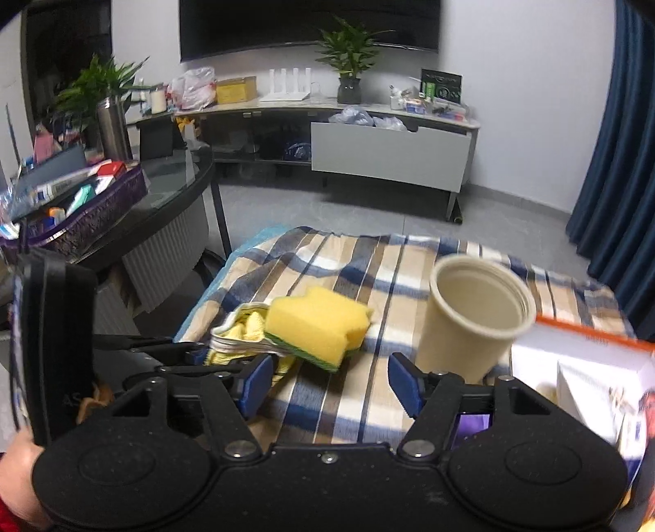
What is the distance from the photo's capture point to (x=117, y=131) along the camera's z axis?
472mm

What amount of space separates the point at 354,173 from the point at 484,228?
2.027 feet

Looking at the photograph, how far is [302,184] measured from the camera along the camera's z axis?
1.440m

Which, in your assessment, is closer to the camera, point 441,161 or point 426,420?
point 426,420

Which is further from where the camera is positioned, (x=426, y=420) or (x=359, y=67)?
(x=359, y=67)

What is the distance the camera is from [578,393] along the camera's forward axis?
139mm

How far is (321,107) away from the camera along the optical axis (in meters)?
1.035

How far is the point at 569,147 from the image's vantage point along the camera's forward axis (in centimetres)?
105.2

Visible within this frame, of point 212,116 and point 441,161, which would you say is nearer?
point 441,161

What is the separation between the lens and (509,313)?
0.695ft

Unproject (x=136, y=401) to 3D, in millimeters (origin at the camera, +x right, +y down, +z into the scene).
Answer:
(-56, 34, 70)

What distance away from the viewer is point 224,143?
1295 millimetres

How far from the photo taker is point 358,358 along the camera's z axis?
0.916ft

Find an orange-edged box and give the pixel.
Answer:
[590,348]

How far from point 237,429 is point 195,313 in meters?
0.267

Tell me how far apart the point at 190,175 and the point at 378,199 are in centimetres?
98.0

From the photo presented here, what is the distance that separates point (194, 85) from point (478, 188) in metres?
1.517

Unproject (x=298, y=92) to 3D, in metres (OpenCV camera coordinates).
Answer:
(-0.152, -0.932, 1.250)
